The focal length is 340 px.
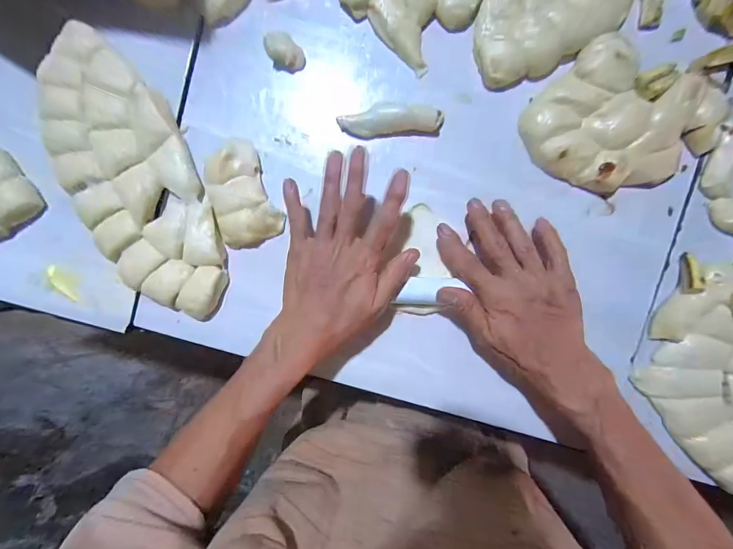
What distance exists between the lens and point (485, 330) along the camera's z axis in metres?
0.292

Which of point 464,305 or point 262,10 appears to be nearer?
point 464,305

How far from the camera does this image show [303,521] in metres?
0.252

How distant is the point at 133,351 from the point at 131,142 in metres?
0.866

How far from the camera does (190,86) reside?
33.1 centimetres

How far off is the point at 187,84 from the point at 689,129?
478 millimetres

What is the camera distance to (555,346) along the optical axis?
0.277 meters

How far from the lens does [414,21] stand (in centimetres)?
31.5

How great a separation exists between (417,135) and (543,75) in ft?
0.428

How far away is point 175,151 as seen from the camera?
32.3 cm

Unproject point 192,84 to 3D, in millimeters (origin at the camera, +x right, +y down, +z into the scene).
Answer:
(-170, -186, 331)

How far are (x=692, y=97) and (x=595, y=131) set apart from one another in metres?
0.091

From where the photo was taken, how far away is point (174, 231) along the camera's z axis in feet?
1.058

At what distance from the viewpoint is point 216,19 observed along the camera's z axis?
1.055ft

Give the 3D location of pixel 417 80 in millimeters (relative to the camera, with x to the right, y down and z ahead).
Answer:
(49, -188, 326)

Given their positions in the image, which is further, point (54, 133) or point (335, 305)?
point (54, 133)

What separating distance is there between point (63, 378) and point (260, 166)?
0.891 metres

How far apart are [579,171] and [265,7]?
0.335 meters

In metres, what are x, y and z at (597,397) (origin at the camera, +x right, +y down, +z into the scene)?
(0.182, 0.097, 0.266)

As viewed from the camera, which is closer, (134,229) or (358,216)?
(358,216)

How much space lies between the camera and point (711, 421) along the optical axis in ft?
1.094
